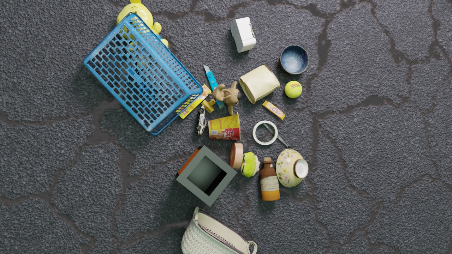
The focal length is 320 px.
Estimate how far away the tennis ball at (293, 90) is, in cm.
123.9
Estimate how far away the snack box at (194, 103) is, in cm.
118.9
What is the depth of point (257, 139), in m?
1.221
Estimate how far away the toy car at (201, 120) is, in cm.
118.1
